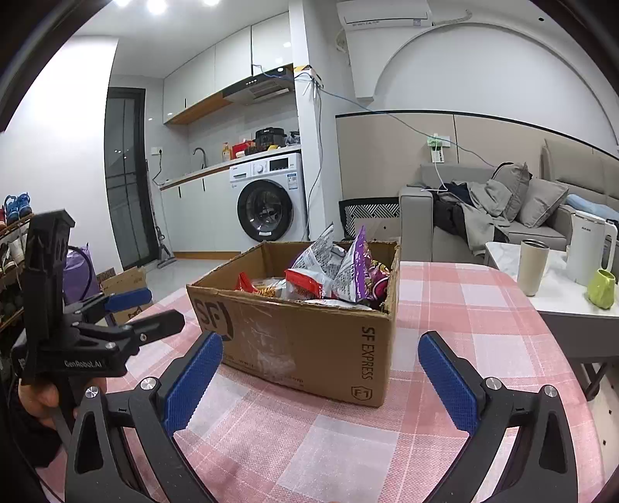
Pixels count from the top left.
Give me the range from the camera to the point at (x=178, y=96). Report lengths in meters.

2.065 meters

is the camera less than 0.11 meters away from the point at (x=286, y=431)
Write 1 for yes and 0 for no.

0

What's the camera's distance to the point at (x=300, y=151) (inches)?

74.5 inches

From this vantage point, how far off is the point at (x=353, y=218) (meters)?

2.562 meters

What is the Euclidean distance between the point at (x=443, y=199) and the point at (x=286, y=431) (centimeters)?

183.0 centimeters

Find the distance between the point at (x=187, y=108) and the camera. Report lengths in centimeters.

209.1 centimeters

